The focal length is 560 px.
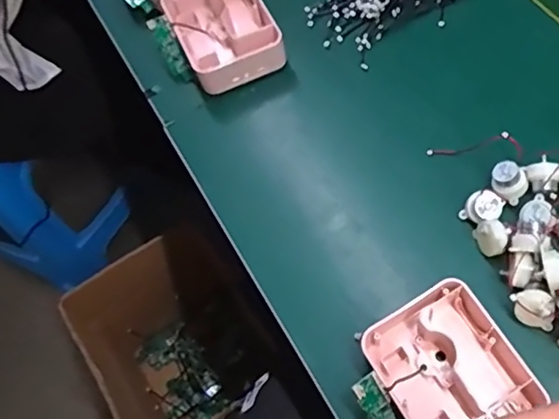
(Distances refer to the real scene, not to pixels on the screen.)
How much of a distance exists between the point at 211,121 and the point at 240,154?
59mm

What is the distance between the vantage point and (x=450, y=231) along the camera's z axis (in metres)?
0.50

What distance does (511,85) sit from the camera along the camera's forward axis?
60.0 cm

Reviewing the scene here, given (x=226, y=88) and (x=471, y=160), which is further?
(x=226, y=88)

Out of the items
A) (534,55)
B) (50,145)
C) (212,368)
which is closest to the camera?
(534,55)

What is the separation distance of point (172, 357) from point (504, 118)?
2.859 feet

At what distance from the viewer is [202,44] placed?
2.153 ft

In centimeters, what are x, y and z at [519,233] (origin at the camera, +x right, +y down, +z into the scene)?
(20.8, 2.1, 45.6)

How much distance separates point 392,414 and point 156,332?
2.863 ft

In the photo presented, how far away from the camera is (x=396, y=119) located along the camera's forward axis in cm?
57.1

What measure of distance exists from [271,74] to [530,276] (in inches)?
13.88

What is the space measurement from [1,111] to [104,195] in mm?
416

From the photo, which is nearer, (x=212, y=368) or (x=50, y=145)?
(x=50, y=145)

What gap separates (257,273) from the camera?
0.52 meters

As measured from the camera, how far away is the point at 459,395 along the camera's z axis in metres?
0.44

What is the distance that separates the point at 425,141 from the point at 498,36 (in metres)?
0.17

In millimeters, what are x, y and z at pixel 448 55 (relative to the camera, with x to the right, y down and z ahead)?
(192, -174, 606)

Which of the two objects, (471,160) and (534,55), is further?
(534,55)

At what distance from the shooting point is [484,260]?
0.48 meters

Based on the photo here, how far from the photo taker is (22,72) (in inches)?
35.25

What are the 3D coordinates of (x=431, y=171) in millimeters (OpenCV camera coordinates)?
(151, -37, 535)

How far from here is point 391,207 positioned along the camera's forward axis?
1.743 ft

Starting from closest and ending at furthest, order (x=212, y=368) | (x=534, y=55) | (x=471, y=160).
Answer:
(x=471, y=160)
(x=534, y=55)
(x=212, y=368)
